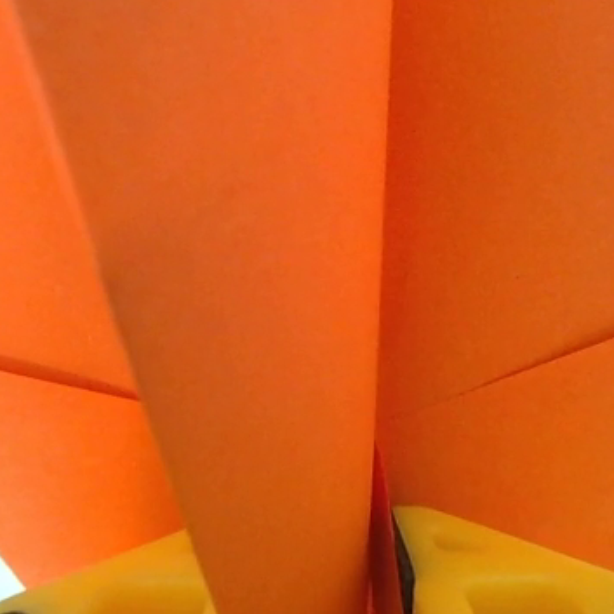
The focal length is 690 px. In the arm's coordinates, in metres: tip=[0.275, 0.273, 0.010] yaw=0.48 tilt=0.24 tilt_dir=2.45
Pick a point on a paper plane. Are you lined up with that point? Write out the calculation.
Paper plane: at (559, 124)
Where the gripper would land: (335, 540)
Gap right in the picture ≈ 0.026 m
Gap up in the picture ≈ 0.055 m
Picture right, in the arm's axes = (cos(yaw), sin(yaw)) = (cos(0.48), sin(0.48)) = (0.887, 0.462)
Picture up, in the arm's axes = (-sin(yaw), cos(yaw)) = (-0.462, 0.887)
Move = gap right × picture right + gap up × picture up = 0.026 × (0.887, 0.462) + 0.055 × (-0.462, 0.887) = (-0.002, 0.061) m
Target = tip + move = (0.275, 0.273) + (-0.002, 0.061) = (0.273, 0.334) m
Distance to move = √((-0.002)² + 0.061²) = 0.061 m
Lined up (within 0.02 m)? 0.061 ≥ 0.02, so no
